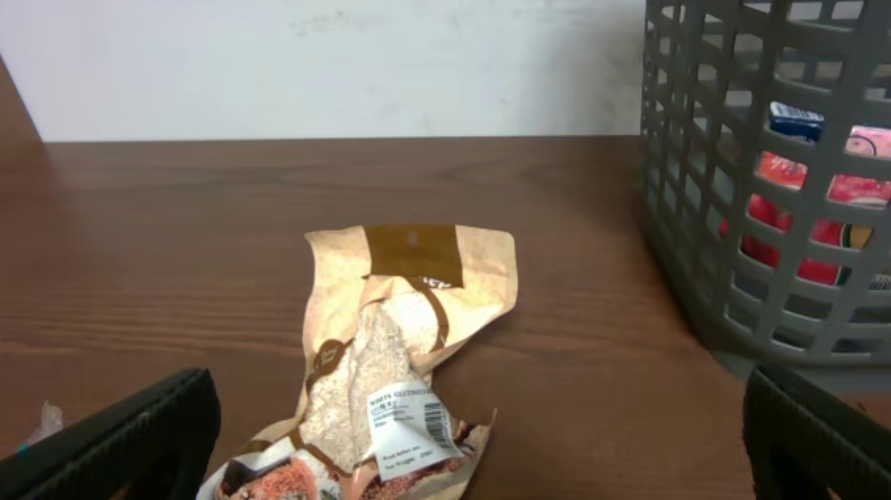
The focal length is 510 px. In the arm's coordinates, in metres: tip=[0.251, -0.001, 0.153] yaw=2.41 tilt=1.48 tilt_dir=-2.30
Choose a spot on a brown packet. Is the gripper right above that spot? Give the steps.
Brown packet: at (414, 282)
Where the gripper would land: below the image
Error right in the image ≈ -0.033 m
Error up in the image ≈ 0.198 m
Image right, in the arm's axes = (cos(yaw), sin(yaw)) = (cos(2.41), sin(2.41)) = (-0.744, 0.668)
Image up, in the arm's axes = (-sin(yaw), cos(yaw)) = (-0.668, -0.744)
Move = error right * image right + error up * image up = -0.033 * (-0.744, 0.668) + 0.198 * (-0.668, -0.744) = (-0.108, -0.169) m
Target = tip + move = (0.251, -0.001) + (-0.108, -0.169) = (0.143, -0.170) m
Distance to move = sqrt((-0.108)^2 + (-0.169)^2) = 0.201 m
Lined up (within 0.02 m)? 0.201 >= 0.02, so no
